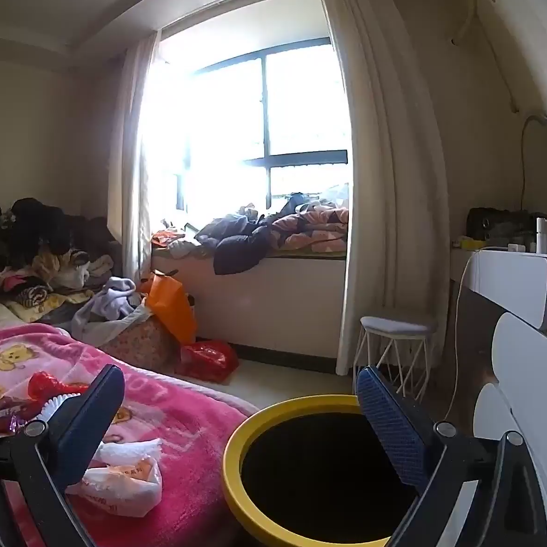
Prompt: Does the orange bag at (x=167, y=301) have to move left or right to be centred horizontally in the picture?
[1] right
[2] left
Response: 1

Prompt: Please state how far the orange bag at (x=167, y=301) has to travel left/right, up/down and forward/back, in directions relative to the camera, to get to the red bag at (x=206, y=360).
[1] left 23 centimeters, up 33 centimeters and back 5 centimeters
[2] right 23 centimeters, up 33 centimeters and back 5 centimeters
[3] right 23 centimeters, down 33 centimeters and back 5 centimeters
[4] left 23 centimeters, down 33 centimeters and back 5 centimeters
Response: 3

